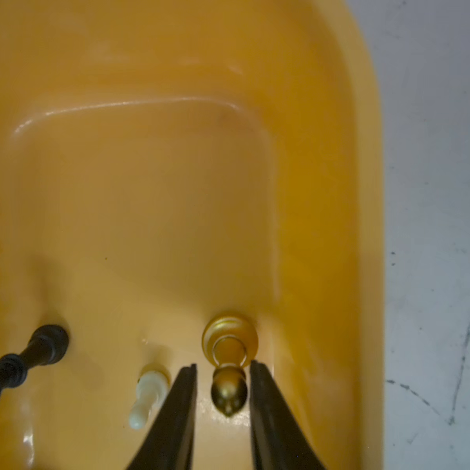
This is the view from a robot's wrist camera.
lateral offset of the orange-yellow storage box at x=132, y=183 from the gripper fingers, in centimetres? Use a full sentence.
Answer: The arm's lateral step to align the jaws with the orange-yellow storage box at x=132, y=183 is 4.2 cm to the left.
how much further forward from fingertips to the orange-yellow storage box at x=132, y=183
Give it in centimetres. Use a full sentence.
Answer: Only counting the approach direction, the orange-yellow storage box at x=132, y=183 is forward of the fingertip plane by 5.8 cm.
